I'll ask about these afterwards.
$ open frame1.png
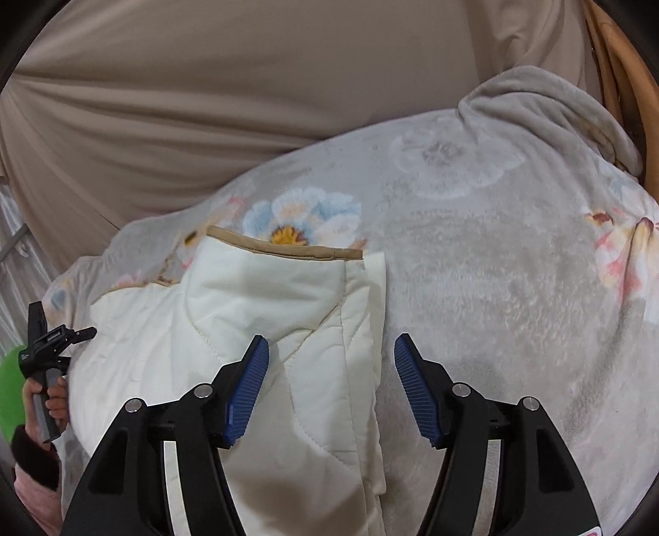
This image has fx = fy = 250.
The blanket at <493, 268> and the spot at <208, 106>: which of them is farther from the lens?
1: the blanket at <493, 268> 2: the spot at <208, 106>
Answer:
2
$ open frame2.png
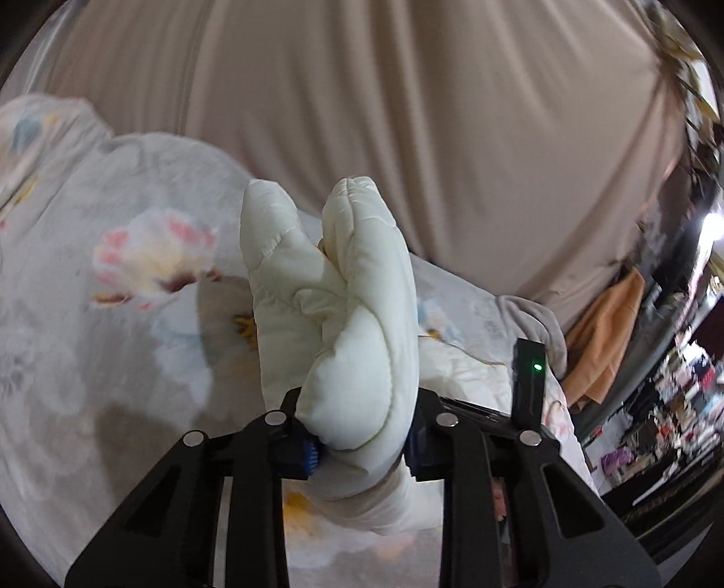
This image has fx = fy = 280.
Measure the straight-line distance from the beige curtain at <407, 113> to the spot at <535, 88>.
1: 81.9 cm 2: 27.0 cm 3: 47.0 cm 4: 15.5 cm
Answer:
2
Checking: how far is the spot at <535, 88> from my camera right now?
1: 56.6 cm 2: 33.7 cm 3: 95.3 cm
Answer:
2
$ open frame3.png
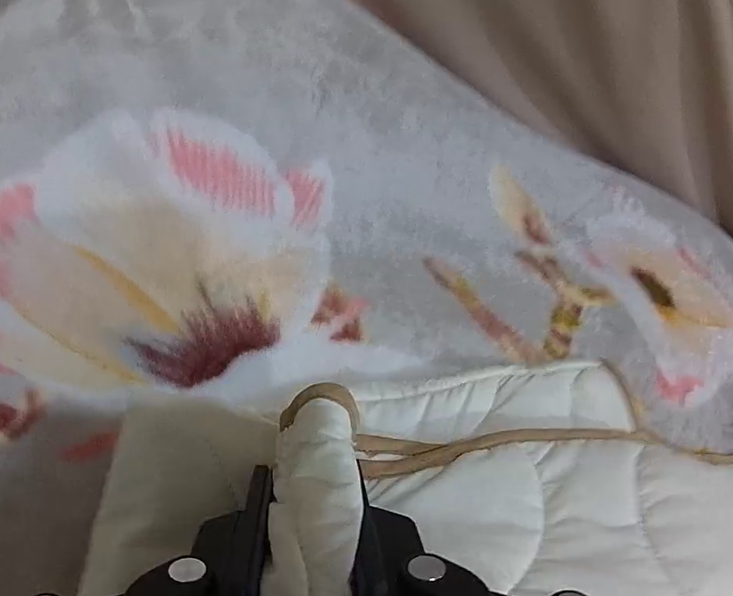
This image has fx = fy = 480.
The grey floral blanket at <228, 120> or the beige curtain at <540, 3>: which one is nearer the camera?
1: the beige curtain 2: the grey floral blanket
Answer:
2
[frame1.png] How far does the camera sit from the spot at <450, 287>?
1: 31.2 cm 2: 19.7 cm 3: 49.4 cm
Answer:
2
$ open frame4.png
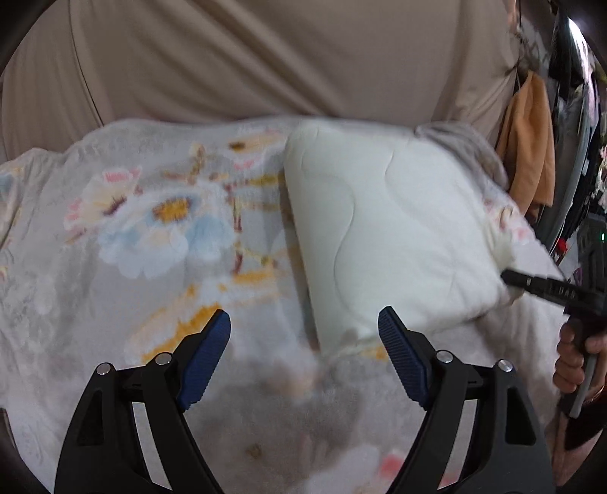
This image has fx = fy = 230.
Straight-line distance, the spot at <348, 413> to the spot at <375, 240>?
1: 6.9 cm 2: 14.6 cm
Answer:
2
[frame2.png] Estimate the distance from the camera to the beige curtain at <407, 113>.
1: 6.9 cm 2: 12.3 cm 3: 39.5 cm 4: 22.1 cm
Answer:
3
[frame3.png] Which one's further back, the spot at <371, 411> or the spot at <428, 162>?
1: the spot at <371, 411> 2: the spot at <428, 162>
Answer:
2
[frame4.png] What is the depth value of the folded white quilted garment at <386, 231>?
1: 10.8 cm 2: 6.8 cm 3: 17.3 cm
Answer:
3
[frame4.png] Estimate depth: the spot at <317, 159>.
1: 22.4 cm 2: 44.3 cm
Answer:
1
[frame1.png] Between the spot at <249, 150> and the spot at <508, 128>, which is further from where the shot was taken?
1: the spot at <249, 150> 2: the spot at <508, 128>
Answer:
1
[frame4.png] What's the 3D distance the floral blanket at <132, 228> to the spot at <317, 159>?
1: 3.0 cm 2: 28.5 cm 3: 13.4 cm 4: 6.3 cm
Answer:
2
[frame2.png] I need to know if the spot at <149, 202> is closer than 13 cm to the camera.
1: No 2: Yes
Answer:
1
